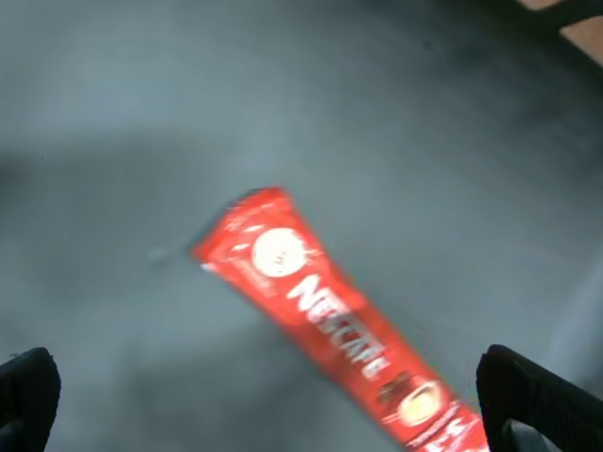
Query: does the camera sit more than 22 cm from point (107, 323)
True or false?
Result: False.
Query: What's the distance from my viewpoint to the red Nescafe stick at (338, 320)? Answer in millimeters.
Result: 148 mm.
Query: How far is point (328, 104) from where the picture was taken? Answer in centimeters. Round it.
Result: 13 cm.
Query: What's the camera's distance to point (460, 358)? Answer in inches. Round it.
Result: 7 in.
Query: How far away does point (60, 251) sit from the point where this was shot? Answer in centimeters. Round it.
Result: 12 cm.
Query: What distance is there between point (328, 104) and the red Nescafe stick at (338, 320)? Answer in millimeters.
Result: 75 mm.
